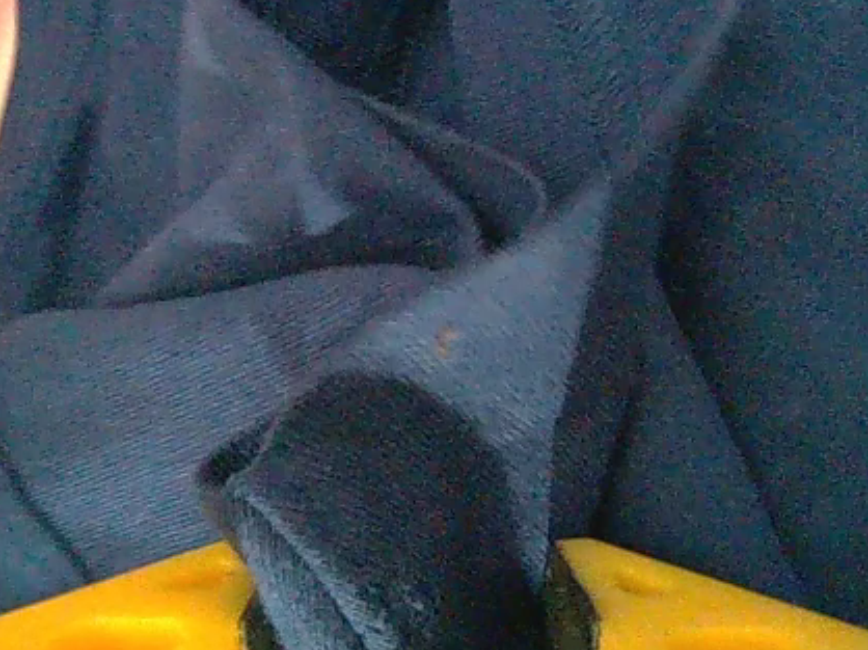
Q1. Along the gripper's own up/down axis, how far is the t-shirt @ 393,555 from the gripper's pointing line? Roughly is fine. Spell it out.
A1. eighteen millimetres up

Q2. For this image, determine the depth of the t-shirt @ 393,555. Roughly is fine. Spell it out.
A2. seventy-three millimetres

